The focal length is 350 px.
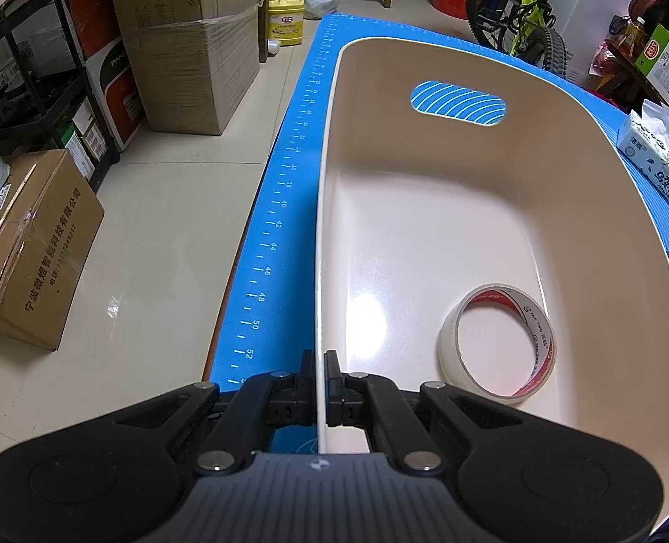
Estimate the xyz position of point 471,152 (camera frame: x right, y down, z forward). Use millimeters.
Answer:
(117, -101, 273)

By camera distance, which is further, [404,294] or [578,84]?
[578,84]

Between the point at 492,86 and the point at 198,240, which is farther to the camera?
the point at 198,240

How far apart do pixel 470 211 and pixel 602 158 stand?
125 millimetres

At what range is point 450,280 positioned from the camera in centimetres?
24.9

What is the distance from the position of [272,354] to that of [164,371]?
21.04 inches

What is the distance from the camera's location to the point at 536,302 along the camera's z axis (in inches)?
9.70

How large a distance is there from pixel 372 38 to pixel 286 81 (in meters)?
1.040

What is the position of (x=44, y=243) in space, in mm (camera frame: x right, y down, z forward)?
(-586, -58, 533)

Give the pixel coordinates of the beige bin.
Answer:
(415, 230)

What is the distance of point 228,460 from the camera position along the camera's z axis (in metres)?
0.056

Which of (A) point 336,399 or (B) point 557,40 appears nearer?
(A) point 336,399

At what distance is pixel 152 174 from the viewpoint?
33.32 inches

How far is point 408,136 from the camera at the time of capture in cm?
26.4

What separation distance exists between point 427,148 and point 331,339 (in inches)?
6.87

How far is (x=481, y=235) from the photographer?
273 millimetres

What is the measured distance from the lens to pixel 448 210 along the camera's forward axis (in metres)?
0.281

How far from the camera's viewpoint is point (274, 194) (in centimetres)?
26.8
